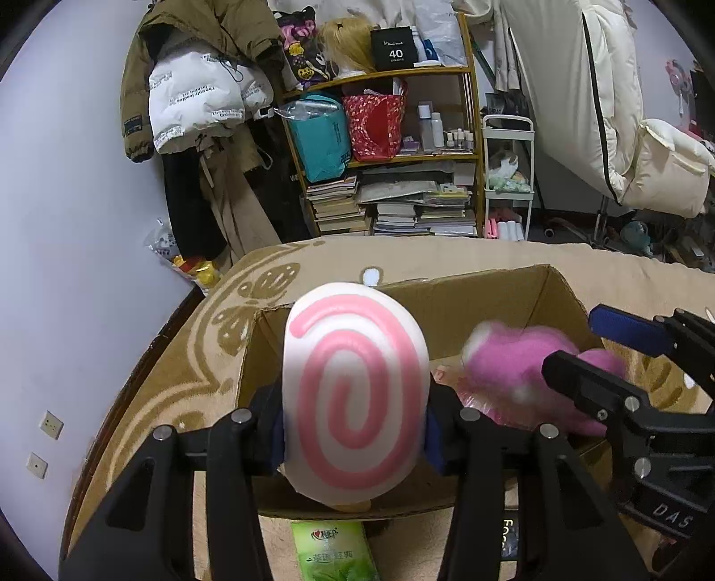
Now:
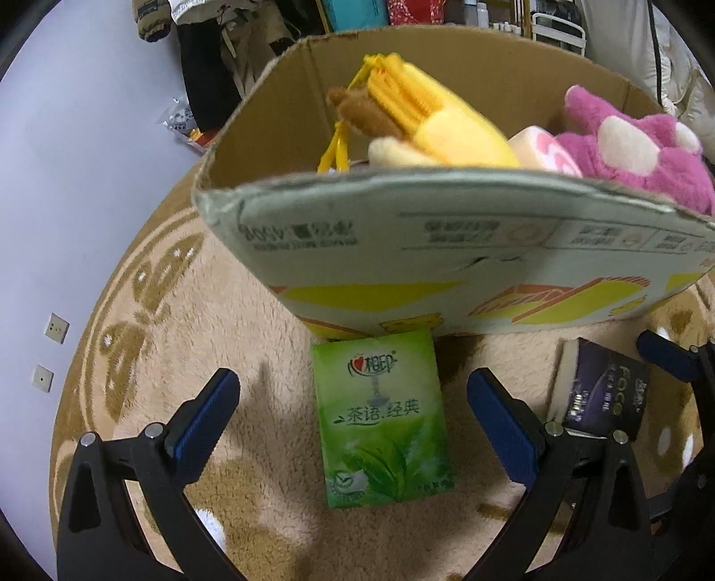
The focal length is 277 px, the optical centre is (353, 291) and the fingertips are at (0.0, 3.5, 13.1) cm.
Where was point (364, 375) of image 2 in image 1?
[320, 539]
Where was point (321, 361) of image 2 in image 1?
[297, 531]
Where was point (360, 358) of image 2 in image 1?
[318, 531]
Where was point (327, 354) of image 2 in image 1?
[300, 528]
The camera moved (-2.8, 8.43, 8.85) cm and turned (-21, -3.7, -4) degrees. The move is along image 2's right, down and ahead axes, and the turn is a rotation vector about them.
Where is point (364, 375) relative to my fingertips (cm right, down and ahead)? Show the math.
In image 1: (320, 539)
Lens distortion: too large to triangulate
Estimated depth ~ 10.9 cm
Right of the camera = (x - centre x) * depth / focal length = (364 - 353) * 10.9 / 277 = 0.4 cm
Down from the camera = (y - centre y) * depth / focal length = (375 - 291) * 10.9 / 277 = 3.3 cm
Offset = (right, down, depth) - fingertips = (0.4, 3.3, 10.9) - (0.0, 3.5, 13.1) = (0.4, -0.2, -2.2) cm
Is that point where the fingertips would close? yes
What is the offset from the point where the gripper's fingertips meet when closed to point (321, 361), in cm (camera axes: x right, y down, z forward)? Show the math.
In image 1: (297, 531)
Lens distortion: too large to triangulate
Estimated depth ~ 11.5 cm
Right of the camera = (x - centre x) * depth / focal length = (321 - 353) * 11.5 / 277 = -1.3 cm
Down from the camera = (y - centre y) * depth / focal length = (361 - 291) * 11.5 / 277 = 2.9 cm
Offset = (right, down, depth) - fingertips = (-1.3, 2.9, 11.5) - (0.0, 3.5, 13.1) = (-1.3, -0.6, -1.6) cm
Is that point where the fingertips would close? yes
